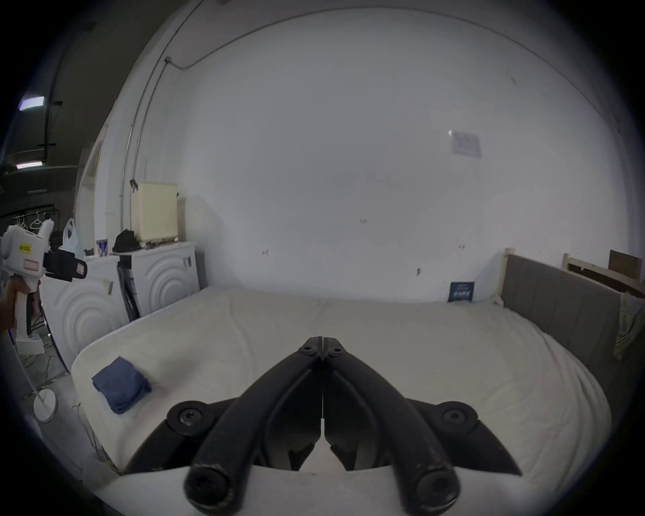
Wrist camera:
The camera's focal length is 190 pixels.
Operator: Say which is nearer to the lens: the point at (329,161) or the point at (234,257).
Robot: The point at (329,161)
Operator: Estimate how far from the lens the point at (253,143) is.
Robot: Approximately 45.2 inches
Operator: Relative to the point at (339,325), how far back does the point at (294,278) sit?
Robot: Approximately 16.7 inches
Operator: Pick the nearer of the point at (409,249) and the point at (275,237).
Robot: The point at (409,249)
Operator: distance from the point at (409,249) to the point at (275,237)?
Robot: Approximately 32.7 inches
